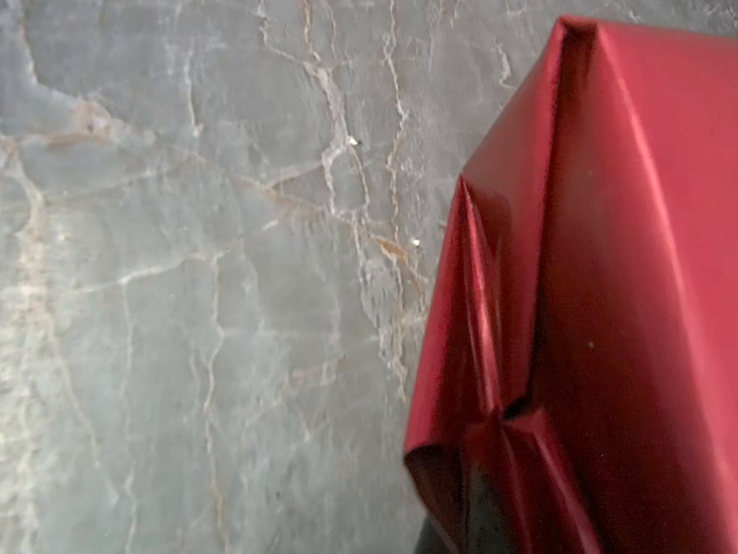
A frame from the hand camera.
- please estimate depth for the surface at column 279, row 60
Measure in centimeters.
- Approx. 15.1 centimeters.
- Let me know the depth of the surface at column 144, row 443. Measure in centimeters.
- Approx. 12.8 centimeters.
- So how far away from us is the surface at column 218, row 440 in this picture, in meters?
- Approx. 0.130 meters.
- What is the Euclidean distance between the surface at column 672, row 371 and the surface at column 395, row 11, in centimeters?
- Approx. 14.0 centimeters.
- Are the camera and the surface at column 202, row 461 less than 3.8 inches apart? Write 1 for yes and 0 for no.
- 0
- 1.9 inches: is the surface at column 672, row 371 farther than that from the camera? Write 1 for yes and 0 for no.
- 1
